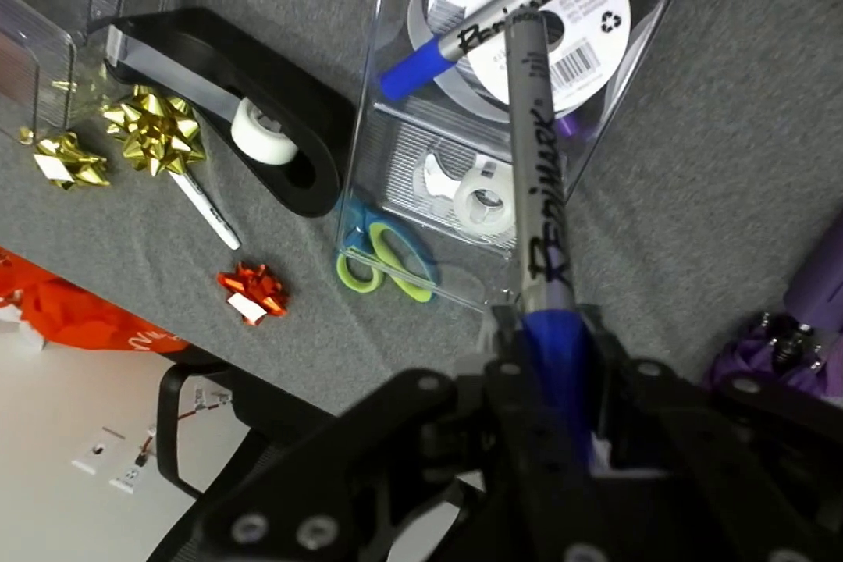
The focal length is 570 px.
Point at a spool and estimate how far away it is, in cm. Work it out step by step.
Position in the image: (263, 143)
Edge pixels: (234, 116), (290, 161)
Size in pixels = √((290 - 234)² + (161 - 116)²) = 72 px
Actual size ≈ 4.3 cm
Distance from the camera = focal length · actual size / size in pixels = 570 · 4.3 / 72 = 34.0 cm
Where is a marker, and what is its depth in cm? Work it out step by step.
Position in the image: (190, 188)
Edge pixels: (179, 174), (238, 247)
Size in pixels = √((238 - 179)² + (247 - 174)²) = 94 px
Actual size ≈ 7.7 cm
Distance from the camera = focal length · actual size / size in pixels = 570 · 7.7 / 94 = 46.7 cm
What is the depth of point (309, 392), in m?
0.62
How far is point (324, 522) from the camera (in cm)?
8.5
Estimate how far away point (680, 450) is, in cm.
9.3
